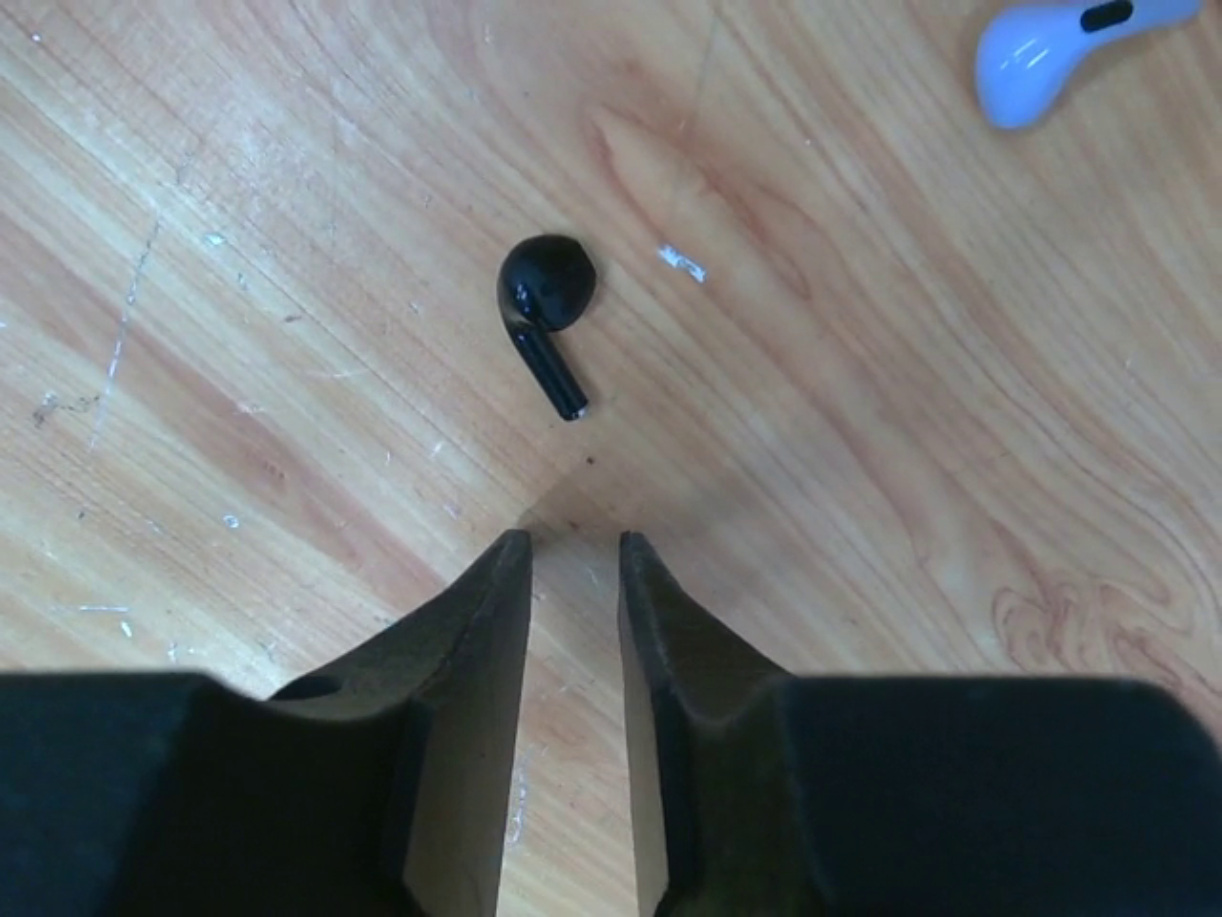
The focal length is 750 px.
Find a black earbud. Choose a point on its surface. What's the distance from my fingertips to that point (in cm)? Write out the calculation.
Where the fingertips would meet: at (573, 551), depth ≈ 14.9 cm
Black earbud: at (545, 285), depth ≈ 12.1 cm
Ahead = object depth − fingertip depth = 12.1 − 14.9 = -2.8 cm
Right of the fingertips ≈ -0.3 cm
Down from the fingertips ≈ -4.7 cm
Distance = √(ahead² + right² + down²) = √((-2.8)² + (-0.3)² + (-4.7)²) = 5.5 cm
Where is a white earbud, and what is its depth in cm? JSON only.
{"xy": [1033, 46], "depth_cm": 10.4}
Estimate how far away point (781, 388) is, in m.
0.14
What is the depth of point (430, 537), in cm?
15.2
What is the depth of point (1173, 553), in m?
0.15
